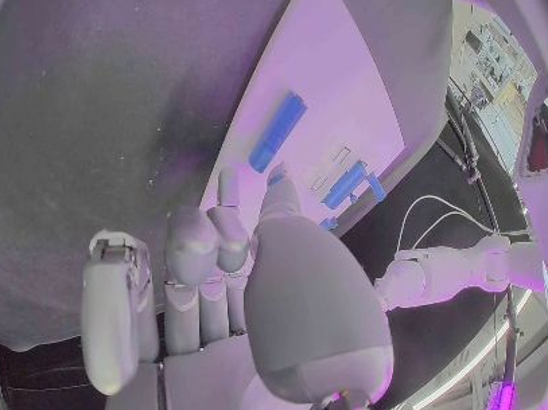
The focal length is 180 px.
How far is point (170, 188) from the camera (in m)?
0.124
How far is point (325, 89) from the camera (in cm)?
11.2
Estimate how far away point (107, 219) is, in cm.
10.9
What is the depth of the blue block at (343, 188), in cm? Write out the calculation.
Physical span: about 6.0 cm
Opposite edges: (329, 206), (364, 165)
Span in pixels = sqrt((364 - 329)^2 + (206 - 165)^2) = 54 px
Depth = focal length * physical span / span in pixels = 180 * 6.0 / 54 = 20.0 cm
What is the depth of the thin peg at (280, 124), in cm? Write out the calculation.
Physical span: about 5.1 cm
Opposite edges: (253, 167), (299, 97)
Span in pixels = sqrt((299 - 253)^2 + (167 - 97)^2) = 84 px
Depth = focal length * physical span / span in pixels = 180 * 5.1 / 84 = 10.9 cm
